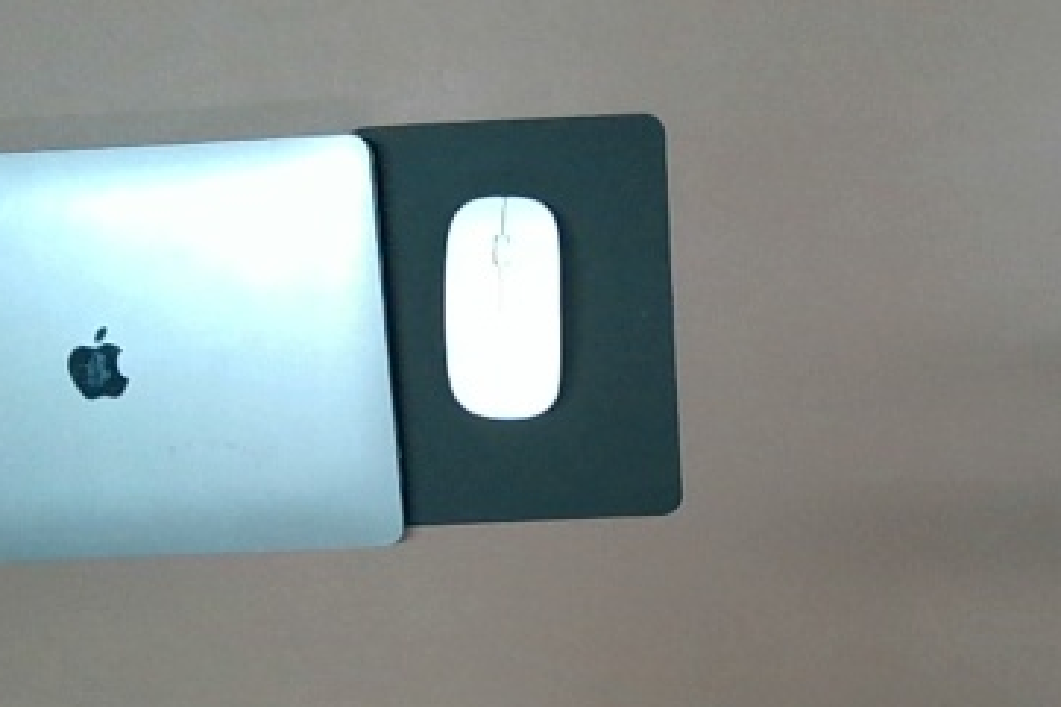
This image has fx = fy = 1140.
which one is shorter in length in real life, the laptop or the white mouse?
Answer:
white mouse
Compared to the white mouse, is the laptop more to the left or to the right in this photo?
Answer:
left
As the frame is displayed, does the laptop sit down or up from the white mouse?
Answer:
down
